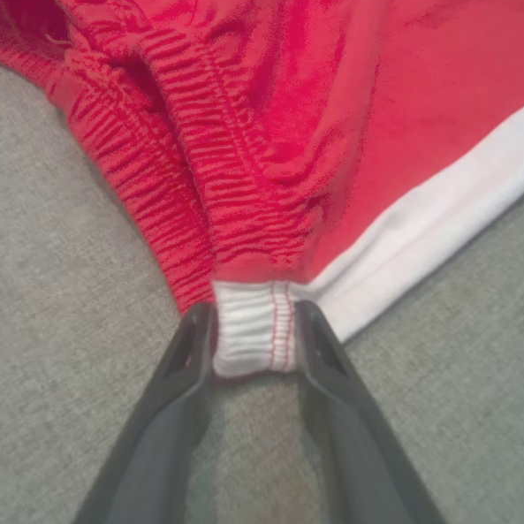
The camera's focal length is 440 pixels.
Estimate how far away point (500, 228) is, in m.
0.13
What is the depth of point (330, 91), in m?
0.13
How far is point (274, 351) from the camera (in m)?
0.10
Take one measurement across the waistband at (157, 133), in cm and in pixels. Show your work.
Physical size ≈ 4.7 cm
Edges: (103, 178), (239, 67)
Size in the image = √((239 − 103)² + (178 − 67)²) = 176 px
